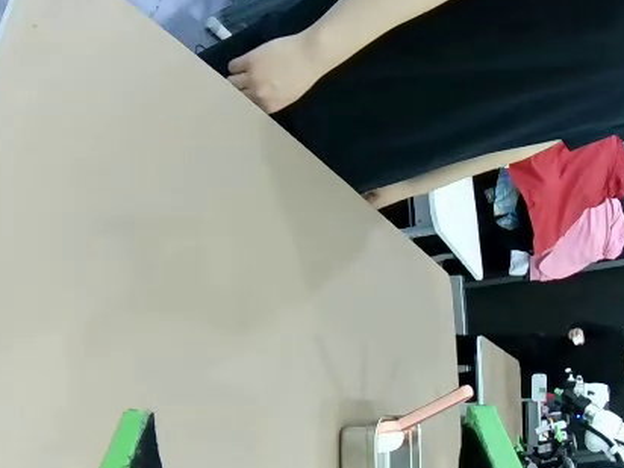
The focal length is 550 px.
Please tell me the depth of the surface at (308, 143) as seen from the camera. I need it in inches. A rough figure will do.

~32 inches

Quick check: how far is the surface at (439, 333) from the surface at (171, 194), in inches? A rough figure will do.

~32 inches

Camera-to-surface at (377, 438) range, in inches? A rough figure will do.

~25 inches

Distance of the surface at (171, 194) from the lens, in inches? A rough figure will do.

~19 inches

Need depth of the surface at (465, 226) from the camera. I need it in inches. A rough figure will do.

~65 inches

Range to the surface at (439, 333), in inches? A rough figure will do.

~45 inches

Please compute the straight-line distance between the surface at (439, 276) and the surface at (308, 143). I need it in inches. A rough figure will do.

~22 inches

